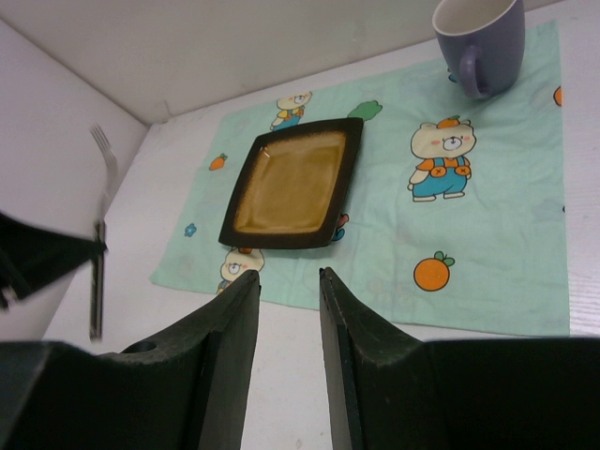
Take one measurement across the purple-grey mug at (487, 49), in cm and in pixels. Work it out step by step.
Real size: about 8.1 cm
Edges: (441, 49), (523, 49)
Size in pixels = 523 - 441 = 82 px
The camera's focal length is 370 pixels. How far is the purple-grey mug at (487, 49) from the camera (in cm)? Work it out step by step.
Depth = focal length * real size / size in pixels = 370 * 8.1 / 82 = 36.5 cm
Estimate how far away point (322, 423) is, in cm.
35.5
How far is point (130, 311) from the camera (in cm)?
60.4
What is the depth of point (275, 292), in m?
0.460
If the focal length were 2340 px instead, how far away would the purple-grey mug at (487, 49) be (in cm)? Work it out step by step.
Depth = focal length * real size / size in pixels = 2340 * 8.1 / 82 = 231.1 cm
